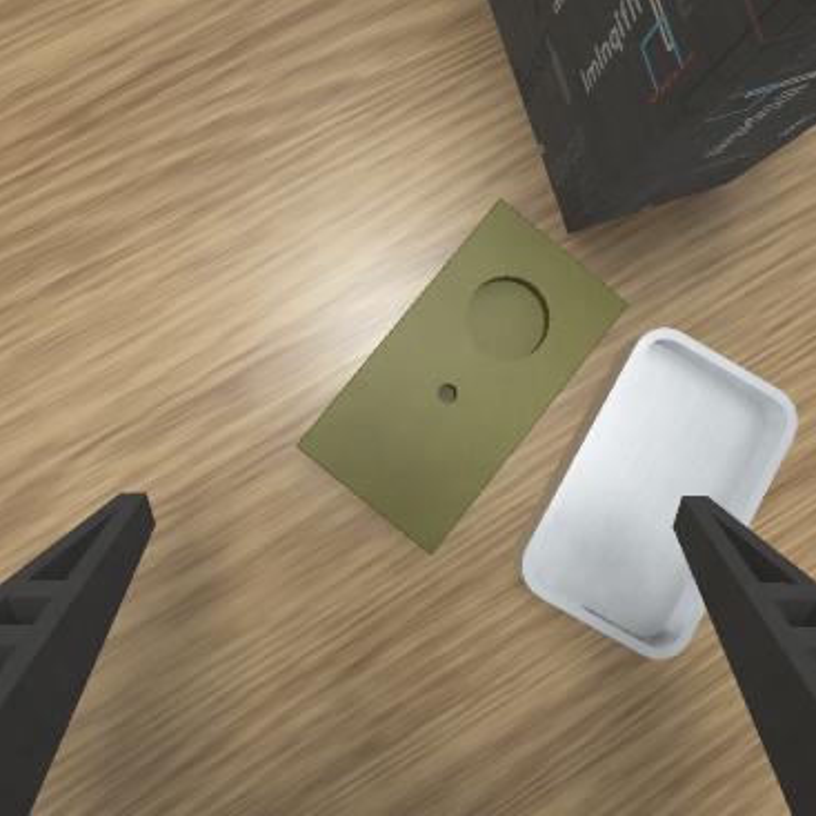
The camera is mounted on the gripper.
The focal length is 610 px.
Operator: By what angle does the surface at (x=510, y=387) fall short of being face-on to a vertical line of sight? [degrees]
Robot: 0
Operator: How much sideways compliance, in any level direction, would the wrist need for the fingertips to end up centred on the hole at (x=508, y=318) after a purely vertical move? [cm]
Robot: 4.9
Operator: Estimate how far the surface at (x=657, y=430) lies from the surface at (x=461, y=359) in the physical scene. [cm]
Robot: 5.7
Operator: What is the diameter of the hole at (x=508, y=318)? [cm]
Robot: 2.2
